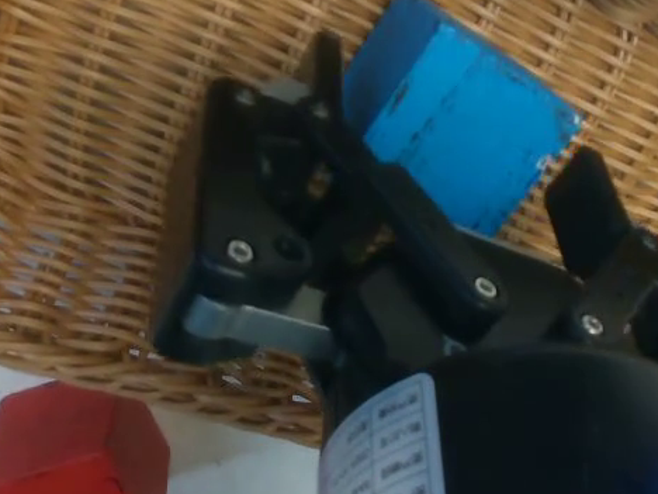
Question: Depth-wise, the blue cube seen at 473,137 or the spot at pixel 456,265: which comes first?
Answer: The spot at pixel 456,265

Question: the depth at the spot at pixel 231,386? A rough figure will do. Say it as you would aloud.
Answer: Two hundred seventy-two millimetres

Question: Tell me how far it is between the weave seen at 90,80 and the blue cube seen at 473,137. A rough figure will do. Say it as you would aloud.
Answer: One hundred twenty-one millimetres

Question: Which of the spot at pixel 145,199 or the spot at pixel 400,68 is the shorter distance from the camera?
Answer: The spot at pixel 400,68

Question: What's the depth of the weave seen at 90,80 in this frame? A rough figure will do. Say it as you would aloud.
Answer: Two hundred sixty-five millimetres

